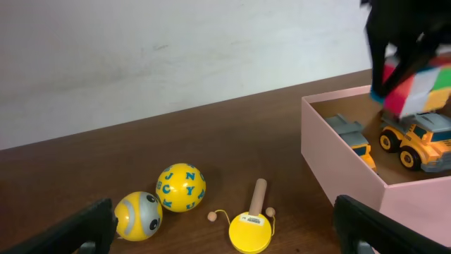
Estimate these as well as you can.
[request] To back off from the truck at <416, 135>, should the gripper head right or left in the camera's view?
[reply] left
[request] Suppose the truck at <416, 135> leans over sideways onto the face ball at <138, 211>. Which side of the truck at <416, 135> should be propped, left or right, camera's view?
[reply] left
